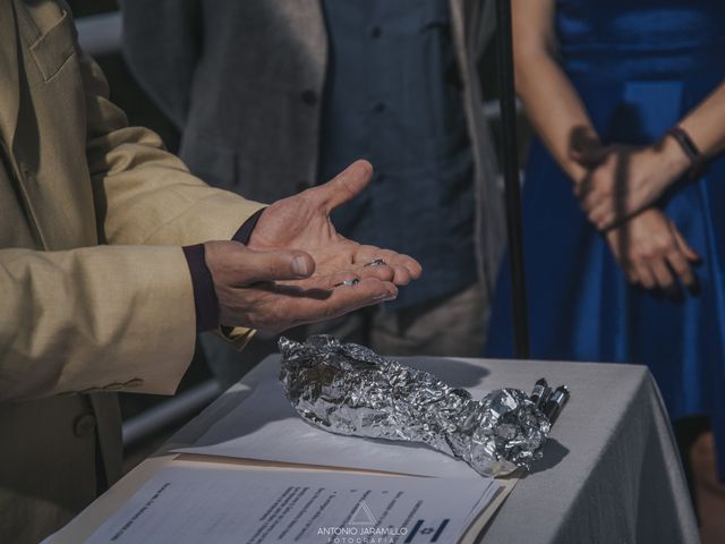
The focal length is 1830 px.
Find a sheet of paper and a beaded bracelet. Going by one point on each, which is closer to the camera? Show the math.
Sheet of paper: pixel (310, 442), depth ≈ 157.1 cm
Beaded bracelet: pixel (689, 150), depth ≈ 210.8 cm
Depths: 157.1 < 210.8
Closer: sheet of paper
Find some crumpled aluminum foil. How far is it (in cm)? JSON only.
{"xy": [408, 406], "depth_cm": 153.3}
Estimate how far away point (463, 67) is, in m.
2.470
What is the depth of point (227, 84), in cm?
244.8
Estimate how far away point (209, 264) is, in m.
1.501
